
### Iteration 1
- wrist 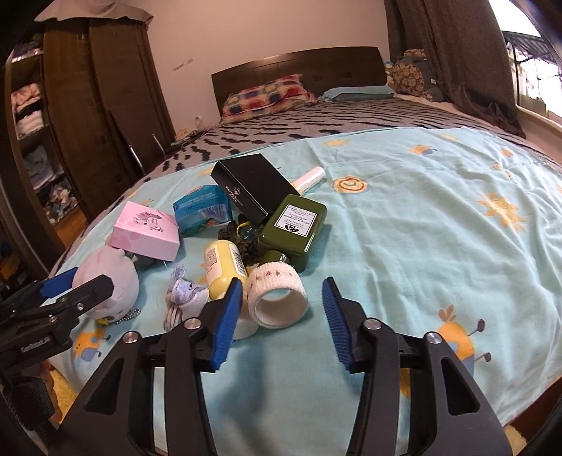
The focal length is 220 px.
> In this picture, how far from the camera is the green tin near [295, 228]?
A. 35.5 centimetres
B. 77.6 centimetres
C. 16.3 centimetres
C
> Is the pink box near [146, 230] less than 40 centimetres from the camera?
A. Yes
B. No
A
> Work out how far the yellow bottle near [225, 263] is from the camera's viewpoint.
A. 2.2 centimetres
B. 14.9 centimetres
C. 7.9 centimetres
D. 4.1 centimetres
B
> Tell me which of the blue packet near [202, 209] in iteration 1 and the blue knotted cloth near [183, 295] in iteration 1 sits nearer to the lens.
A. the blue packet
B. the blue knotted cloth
B

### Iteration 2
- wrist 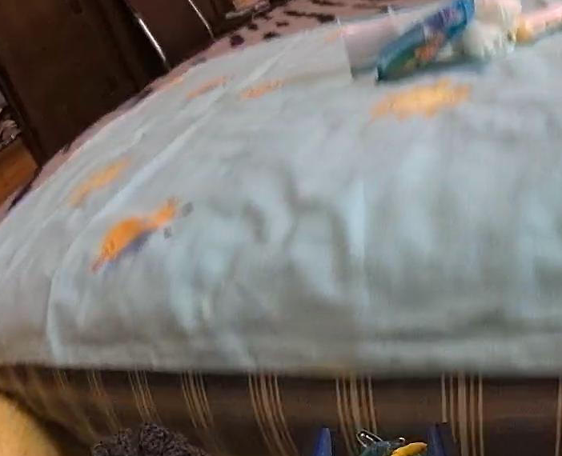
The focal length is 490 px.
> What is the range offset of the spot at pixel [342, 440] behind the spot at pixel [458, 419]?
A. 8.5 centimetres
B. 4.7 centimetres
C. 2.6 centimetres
C
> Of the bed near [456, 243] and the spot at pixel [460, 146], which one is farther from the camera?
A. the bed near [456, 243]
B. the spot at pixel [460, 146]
B
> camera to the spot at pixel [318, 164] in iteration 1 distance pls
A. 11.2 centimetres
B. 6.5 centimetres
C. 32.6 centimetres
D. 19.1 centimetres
C
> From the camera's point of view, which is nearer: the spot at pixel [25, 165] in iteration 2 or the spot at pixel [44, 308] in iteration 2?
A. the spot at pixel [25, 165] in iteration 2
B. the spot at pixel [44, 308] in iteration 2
B

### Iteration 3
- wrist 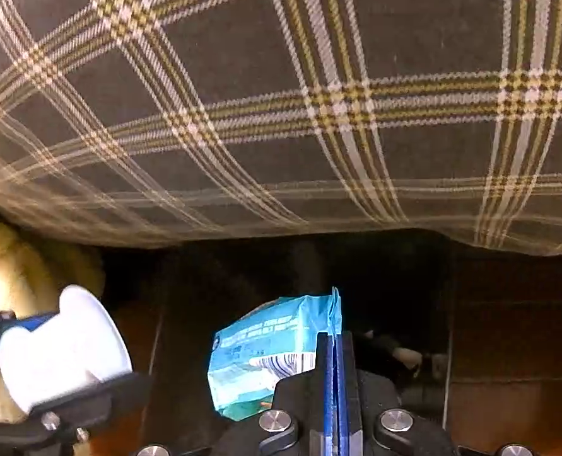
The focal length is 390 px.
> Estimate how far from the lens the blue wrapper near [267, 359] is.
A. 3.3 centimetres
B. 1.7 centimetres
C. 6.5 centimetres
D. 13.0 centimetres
D
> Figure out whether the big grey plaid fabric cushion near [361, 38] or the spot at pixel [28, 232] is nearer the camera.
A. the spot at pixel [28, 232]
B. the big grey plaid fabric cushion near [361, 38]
B
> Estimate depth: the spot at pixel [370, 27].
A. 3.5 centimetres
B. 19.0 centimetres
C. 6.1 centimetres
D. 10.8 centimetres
C
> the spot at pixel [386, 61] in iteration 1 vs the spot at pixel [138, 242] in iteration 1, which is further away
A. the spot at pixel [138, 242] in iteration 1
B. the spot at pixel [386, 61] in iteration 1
B
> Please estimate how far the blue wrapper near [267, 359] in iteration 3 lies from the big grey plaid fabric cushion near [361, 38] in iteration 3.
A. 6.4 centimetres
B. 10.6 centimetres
B
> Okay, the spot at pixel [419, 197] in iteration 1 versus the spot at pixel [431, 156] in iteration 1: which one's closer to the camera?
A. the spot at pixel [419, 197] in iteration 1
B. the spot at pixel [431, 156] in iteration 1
A
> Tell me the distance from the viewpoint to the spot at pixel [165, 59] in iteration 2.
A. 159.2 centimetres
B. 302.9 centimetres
A
